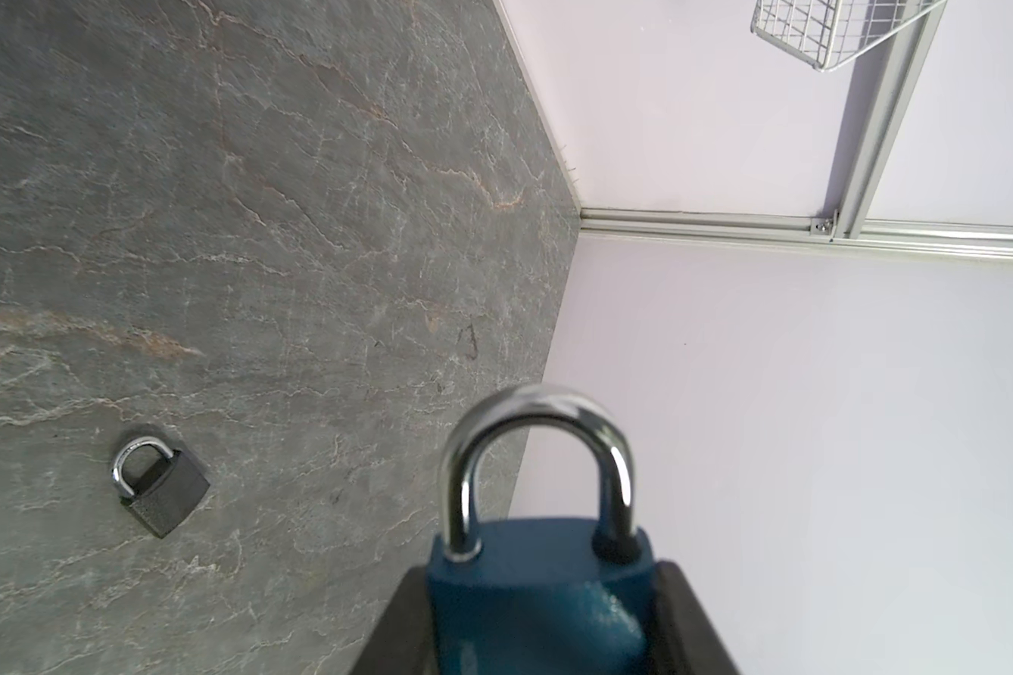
Which of the two gets the smaller horizontal pixel coordinate, the blue padlock at [539, 586] or the black padlock at [160, 497]?

the black padlock

If the black padlock at [160, 497] were turned to face toward the blue padlock at [539, 586], which way would it face in the image, right or left?

right

Pulled directly away from the camera, would the black padlock at [160, 497] lead the way ahead of the silver shackle?

yes

Suppose you list the objects from nearest to farthest relative to the camera. Is the blue padlock at [539, 586] listed later than the black padlock at [160, 497]?

no

